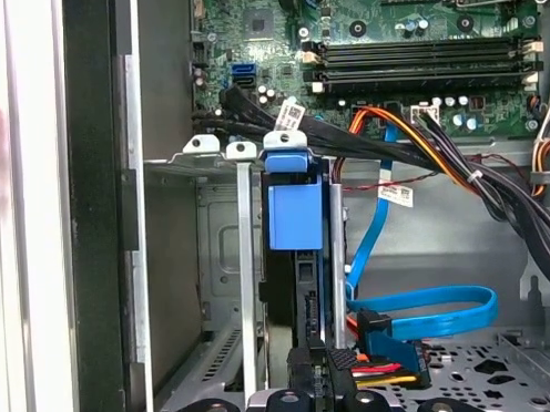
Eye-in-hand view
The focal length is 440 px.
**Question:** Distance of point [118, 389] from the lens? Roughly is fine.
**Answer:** 0.17 m

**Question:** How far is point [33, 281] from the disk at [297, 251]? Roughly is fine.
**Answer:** 0.28 m

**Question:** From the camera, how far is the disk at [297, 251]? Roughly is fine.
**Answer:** 0.18 m

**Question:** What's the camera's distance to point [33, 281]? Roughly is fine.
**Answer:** 0.36 m

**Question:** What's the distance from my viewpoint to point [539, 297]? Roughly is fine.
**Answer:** 0.26 m

